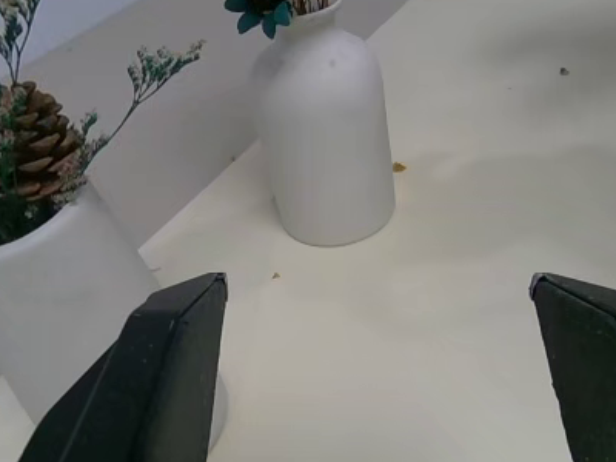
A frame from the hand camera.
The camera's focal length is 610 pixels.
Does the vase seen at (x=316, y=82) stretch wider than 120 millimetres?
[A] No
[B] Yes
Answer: A
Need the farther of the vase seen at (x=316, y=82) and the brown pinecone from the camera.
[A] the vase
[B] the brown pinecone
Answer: A
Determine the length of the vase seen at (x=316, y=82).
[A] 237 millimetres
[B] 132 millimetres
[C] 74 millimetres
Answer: B
